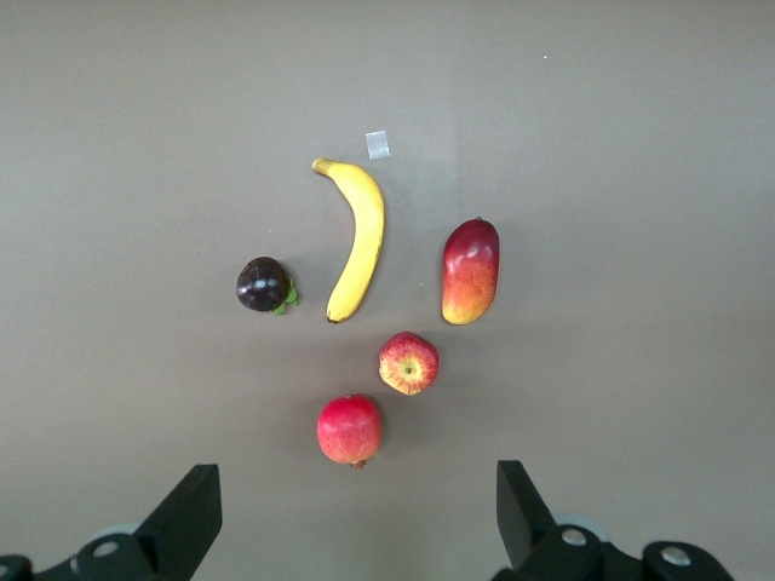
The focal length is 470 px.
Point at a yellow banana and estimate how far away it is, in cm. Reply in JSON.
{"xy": [357, 236], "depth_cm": 53.4}
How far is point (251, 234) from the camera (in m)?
0.564
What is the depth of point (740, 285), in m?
0.567
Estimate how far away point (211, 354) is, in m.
0.586
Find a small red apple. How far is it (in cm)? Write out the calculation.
Pixel: (408, 364)
Edge pixels: (384, 347), (433, 380)
Size in pixels = √((433 − 384)² + (380 − 347)²) = 59 px
True size ≈ 6.7 cm
Distance from the camera = focal length × true size ÷ size in pixels = 470 × 6.7 ÷ 59 = 53.4 cm
